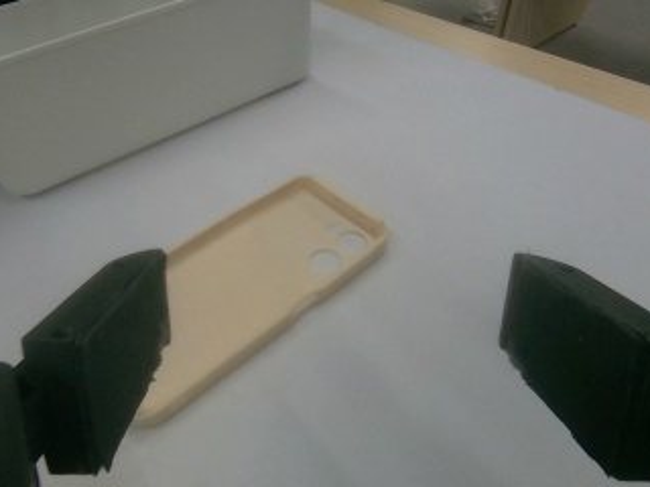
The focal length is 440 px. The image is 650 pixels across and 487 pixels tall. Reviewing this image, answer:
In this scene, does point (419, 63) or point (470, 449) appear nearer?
point (470, 449)

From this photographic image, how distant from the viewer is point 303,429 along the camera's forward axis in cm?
18.9

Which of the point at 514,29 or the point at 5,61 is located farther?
the point at 514,29

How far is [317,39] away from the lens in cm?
43.8

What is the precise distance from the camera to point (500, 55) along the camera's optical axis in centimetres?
44.5

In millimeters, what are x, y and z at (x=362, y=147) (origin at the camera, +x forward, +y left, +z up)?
(320, -26, 69)

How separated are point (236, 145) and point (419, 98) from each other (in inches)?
5.98

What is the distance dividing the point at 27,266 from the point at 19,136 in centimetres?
8.3

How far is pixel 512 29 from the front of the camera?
168.3 cm

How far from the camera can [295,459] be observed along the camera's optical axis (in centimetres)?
18.1

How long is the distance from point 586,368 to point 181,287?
204 millimetres

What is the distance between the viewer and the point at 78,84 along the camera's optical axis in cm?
26.6

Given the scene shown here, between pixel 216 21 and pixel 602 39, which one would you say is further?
pixel 602 39

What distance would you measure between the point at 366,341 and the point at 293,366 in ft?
0.12

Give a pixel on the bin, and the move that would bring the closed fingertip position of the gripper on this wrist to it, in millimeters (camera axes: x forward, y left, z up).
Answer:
(116, 76), offset (166, 137, 118)

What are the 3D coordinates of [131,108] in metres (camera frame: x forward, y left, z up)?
(0.298, 0.135, 0.094)

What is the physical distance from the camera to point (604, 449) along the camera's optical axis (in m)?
0.07

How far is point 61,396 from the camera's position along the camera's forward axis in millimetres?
61
